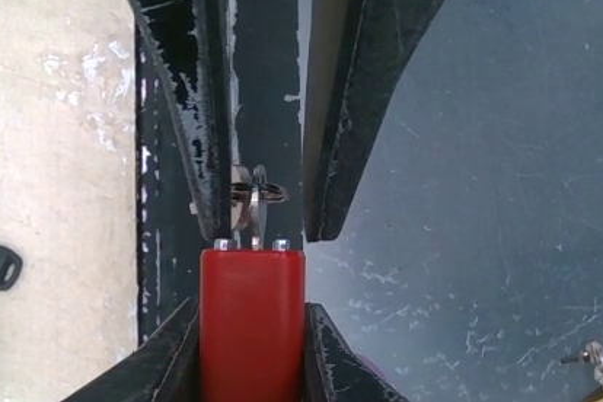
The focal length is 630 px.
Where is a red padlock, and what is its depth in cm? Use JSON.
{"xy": [251, 289], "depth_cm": 10.7}
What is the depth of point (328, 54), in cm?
9.8
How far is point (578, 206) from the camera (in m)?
0.53
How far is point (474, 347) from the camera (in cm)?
47.8
